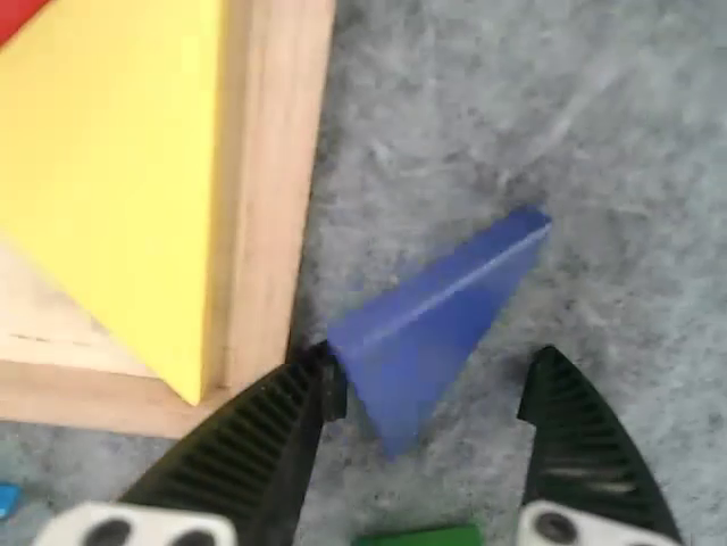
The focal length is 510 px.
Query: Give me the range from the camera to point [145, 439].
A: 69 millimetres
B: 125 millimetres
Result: B
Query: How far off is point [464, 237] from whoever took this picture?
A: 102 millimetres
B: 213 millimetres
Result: A
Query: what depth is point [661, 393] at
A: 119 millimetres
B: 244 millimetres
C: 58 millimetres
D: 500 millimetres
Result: A
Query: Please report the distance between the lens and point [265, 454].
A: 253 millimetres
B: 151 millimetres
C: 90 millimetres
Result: C
